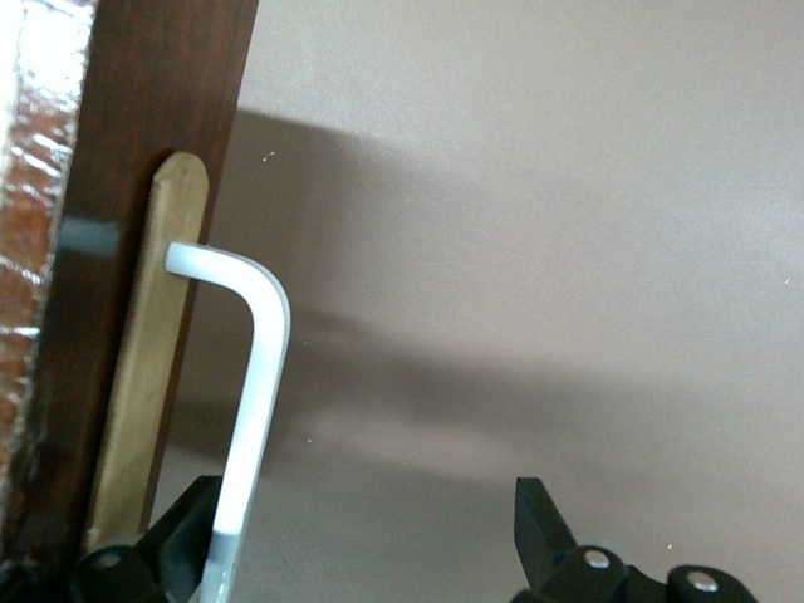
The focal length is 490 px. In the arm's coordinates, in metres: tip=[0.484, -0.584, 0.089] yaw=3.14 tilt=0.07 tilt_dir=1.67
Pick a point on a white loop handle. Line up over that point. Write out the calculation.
White loop handle: pixel (258, 390)
Where the gripper would land: (385, 395)
Gap right in the image ~ -0.025 m
Gap up in the image ~ 0.049 m
Image right, in the arm's axes = (cos(yaw), sin(yaw)) = (cos(3.14), sin(3.14)) = (-1.000, 0.002)
Image up, in the arm's axes = (-sin(yaw), cos(yaw)) = (-0.002, -1.000)
Move = gap right * image right + gap up * image up = -0.025 * (-1.000, 0.002) + 0.049 * (-0.002, -1.000) = (0.025, -0.049) m
New position = tip + move = (0.484, -0.584) + (0.025, -0.049) = (0.509, -0.633) m
Length of the move = sqrt(0.025**2 + (-0.049)**2) = 0.055 m
Lined up already (within 0.02 m)? 0.055 >= 0.02, so no
